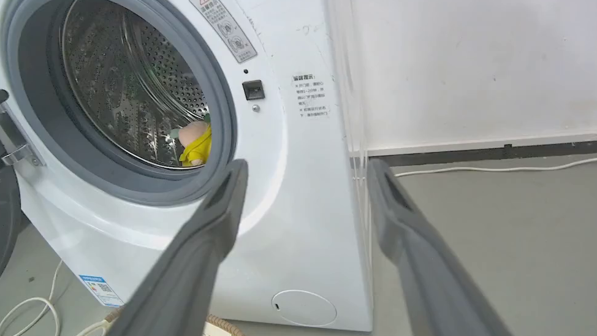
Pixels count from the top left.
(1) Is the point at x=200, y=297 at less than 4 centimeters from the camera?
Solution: no
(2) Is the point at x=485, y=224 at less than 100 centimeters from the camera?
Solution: yes
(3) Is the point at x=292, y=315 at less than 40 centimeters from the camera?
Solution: no
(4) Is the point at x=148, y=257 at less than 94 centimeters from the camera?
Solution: yes
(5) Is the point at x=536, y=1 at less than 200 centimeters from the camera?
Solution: yes
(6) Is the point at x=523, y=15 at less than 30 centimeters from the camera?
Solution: no
